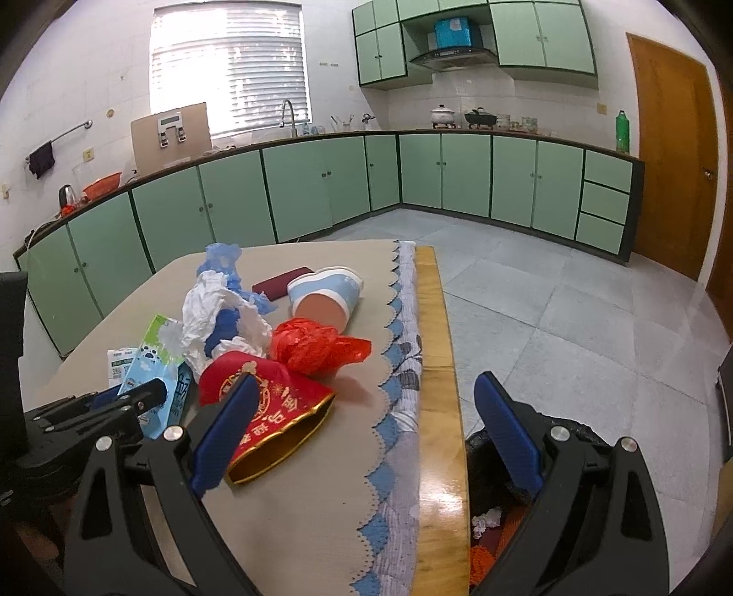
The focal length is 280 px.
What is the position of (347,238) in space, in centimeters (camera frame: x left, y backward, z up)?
(15.3, -200.3, 44.7)

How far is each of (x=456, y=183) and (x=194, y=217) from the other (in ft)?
6.425

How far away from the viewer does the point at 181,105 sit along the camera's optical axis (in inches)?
52.83

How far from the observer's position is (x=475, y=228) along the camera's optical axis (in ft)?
6.646

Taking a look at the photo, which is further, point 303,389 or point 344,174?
point 344,174

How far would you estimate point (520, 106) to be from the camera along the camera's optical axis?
1.747 m

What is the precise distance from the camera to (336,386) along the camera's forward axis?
0.709 ft

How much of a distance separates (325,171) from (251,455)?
205.7 centimetres

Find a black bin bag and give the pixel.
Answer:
(486, 463)

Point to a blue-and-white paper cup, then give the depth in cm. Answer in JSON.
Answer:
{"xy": [328, 294], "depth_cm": 25.1}

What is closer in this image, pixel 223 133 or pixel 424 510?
pixel 424 510

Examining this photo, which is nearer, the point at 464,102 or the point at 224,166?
the point at 224,166

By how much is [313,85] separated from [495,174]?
1.814m

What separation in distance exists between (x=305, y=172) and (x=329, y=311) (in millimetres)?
1839

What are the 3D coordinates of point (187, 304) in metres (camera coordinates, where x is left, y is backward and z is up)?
(0.152, -0.201, -0.004)

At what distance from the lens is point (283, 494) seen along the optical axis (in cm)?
14.0

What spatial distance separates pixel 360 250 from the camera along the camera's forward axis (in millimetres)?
443

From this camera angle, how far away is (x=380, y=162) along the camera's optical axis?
7.384ft

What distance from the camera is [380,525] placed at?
12.2cm
